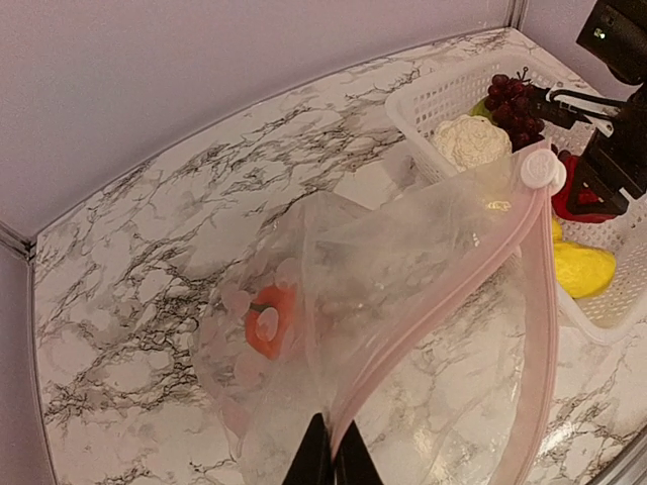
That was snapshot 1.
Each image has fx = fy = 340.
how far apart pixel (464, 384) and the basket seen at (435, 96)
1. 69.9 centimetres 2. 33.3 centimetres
2. 33.3 centimetres
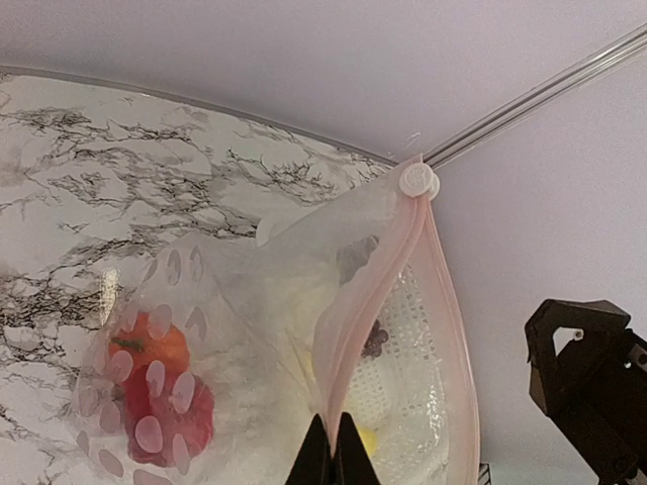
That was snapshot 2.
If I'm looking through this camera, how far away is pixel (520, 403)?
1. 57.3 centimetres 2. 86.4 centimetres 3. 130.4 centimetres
1. 57.3 centimetres
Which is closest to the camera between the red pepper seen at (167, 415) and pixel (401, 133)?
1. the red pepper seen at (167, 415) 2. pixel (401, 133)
1. the red pepper seen at (167, 415)
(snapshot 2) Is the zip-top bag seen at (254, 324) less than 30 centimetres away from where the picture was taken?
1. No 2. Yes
1. No
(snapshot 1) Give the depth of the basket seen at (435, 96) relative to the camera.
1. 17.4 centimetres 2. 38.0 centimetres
2. 38.0 centimetres
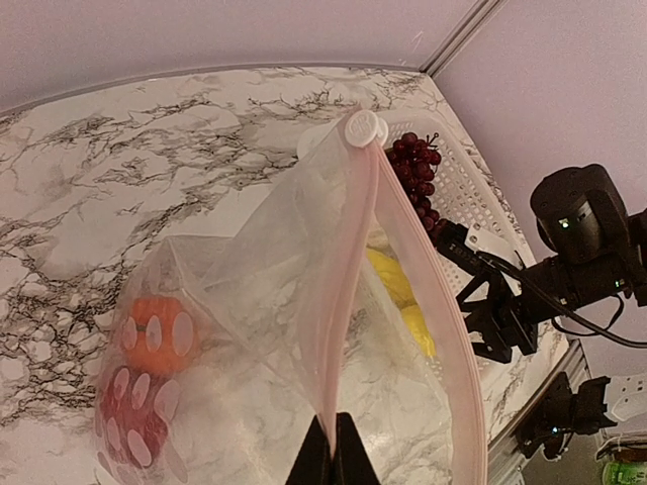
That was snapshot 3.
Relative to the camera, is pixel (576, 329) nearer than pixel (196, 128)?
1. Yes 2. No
2. No
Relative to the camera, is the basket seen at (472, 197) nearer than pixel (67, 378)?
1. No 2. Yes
1. No
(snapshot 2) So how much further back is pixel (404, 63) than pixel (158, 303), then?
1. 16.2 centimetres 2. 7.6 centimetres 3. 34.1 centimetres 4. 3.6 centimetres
1. 16.2 centimetres
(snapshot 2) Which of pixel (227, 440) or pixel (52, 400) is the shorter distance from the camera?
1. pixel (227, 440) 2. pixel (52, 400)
2. pixel (52, 400)
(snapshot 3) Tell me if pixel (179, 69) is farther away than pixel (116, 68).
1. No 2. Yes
2. Yes
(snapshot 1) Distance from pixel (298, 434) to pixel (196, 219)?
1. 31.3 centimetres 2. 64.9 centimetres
1. 31.3 centimetres
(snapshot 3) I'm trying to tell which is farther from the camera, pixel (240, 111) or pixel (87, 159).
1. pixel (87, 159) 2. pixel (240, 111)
2. pixel (240, 111)
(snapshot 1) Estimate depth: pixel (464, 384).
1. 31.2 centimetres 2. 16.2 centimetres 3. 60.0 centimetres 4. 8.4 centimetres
1. 31.2 centimetres
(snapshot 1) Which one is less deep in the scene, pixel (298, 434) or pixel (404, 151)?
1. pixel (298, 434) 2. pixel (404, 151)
1. pixel (298, 434)
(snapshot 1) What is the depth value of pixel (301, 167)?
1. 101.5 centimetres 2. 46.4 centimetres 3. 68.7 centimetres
2. 46.4 centimetres
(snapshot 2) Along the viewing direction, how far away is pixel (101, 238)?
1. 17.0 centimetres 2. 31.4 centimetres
2. 31.4 centimetres
